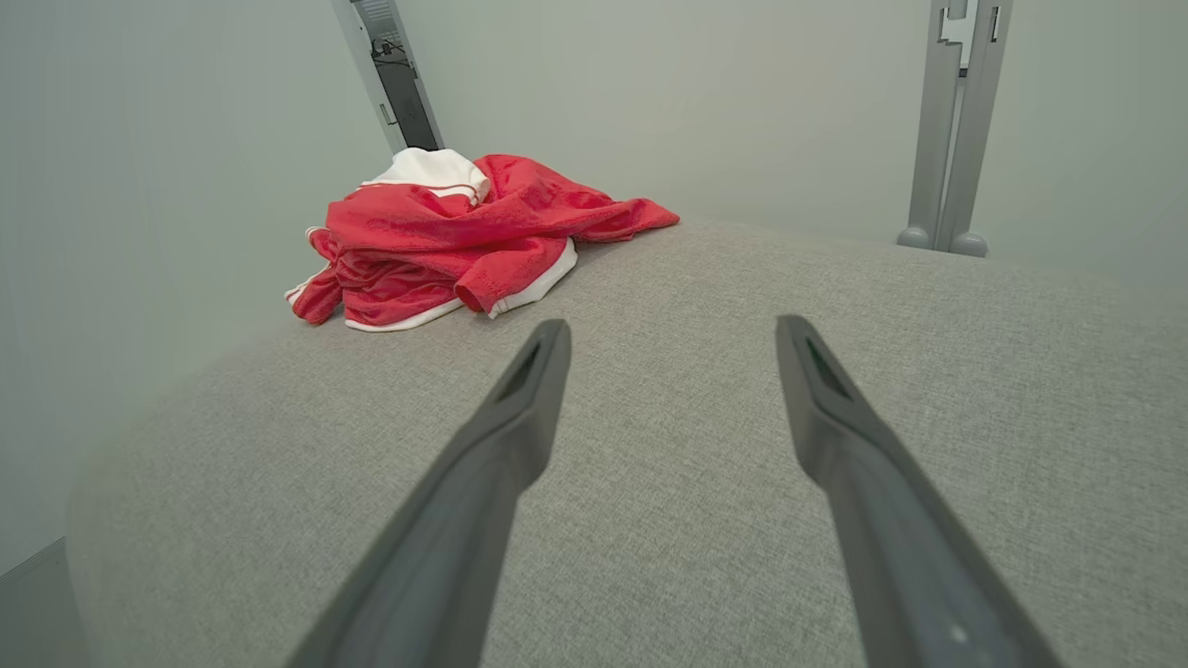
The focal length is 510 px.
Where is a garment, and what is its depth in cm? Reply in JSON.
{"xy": [453, 233], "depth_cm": 37.2}
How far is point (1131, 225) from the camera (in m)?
0.540
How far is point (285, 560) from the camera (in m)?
0.243
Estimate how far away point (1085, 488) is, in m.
0.196
